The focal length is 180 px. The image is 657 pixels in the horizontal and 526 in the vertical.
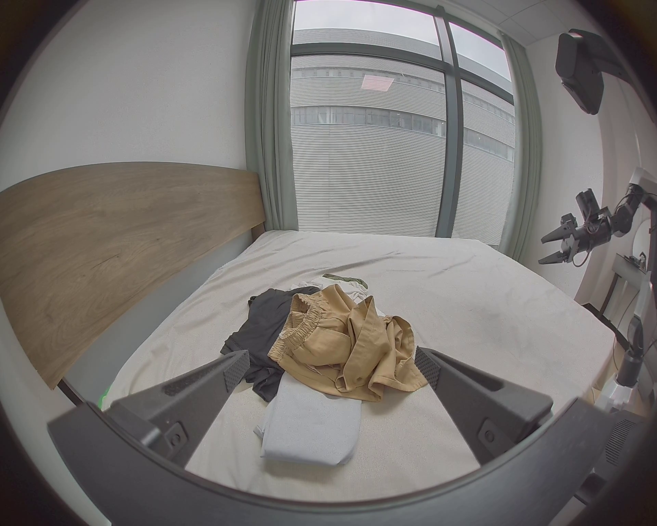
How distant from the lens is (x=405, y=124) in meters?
1.21

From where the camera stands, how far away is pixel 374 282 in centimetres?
69.1

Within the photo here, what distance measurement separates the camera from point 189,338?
37.7cm

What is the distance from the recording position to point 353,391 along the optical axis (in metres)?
0.29

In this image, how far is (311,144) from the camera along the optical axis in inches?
51.06

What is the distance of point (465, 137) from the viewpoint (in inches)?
44.59

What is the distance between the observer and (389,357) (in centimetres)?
30.9

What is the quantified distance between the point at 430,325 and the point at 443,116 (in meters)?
1.83

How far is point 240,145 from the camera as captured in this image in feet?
3.48

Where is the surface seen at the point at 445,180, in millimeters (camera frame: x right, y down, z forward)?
(1071, -762, 1364)

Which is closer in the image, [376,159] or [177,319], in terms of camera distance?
[177,319]

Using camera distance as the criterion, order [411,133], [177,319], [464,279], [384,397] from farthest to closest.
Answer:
[411,133] → [464,279] → [177,319] → [384,397]

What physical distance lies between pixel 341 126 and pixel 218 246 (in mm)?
1311

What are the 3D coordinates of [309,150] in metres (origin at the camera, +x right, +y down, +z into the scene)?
(-0.154, -0.929, 1.315)

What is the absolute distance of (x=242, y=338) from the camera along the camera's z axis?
363 mm

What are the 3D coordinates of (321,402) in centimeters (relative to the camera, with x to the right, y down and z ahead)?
(-1.3, 24.8, 26.7)

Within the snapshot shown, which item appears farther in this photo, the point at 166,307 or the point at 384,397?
the point at 166,307

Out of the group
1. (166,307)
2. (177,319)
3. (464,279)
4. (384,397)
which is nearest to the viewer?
(384,397)

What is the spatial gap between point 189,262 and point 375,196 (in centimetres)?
141.6

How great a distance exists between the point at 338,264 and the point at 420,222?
3.795 feet

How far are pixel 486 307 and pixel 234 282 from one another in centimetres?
96.9

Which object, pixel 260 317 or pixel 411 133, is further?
pixel 411 133

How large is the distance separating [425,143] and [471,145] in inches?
18.07
